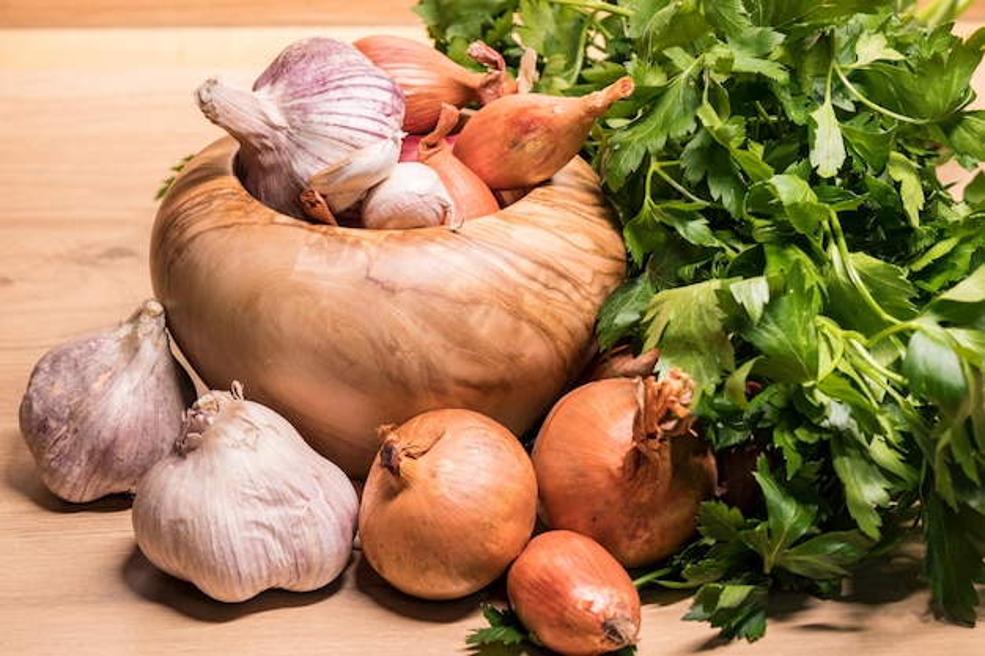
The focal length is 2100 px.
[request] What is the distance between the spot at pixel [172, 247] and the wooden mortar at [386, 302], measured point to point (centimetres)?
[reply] 7.5
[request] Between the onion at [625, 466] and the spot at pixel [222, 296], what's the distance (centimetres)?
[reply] 12.3
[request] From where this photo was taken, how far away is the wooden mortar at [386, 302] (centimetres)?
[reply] 57.4
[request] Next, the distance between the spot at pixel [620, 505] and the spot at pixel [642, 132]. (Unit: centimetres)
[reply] 10.8
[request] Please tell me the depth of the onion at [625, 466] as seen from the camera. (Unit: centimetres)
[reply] 56.0
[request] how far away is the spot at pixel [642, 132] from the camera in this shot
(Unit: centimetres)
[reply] 59.7
